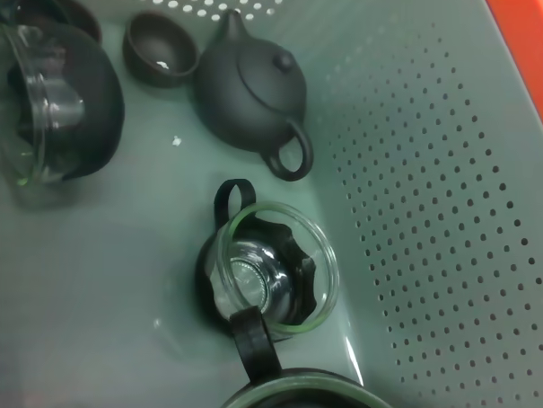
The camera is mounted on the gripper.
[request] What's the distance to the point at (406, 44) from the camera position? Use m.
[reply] Approx. 0.320 m
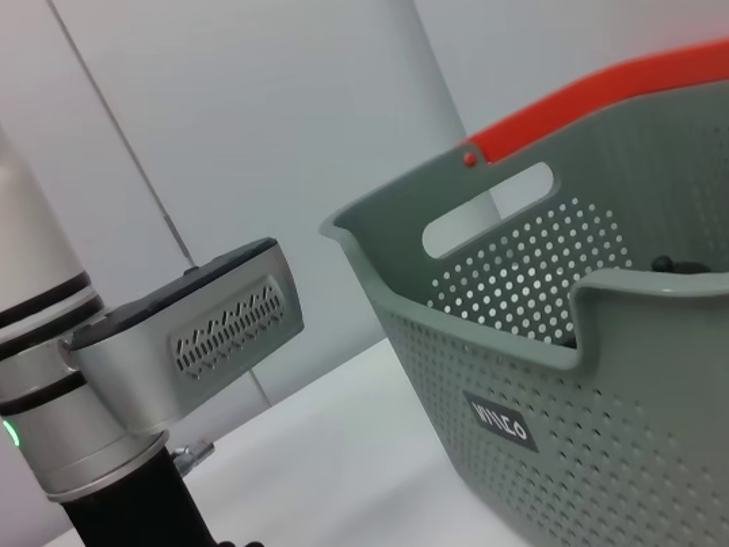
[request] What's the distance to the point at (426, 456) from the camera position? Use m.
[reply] Approx. 0.592 m
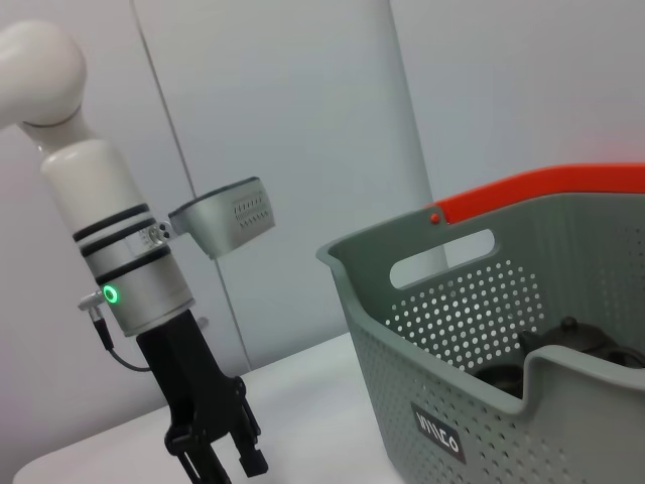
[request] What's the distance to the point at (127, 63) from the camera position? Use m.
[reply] Approx. 0.708 m
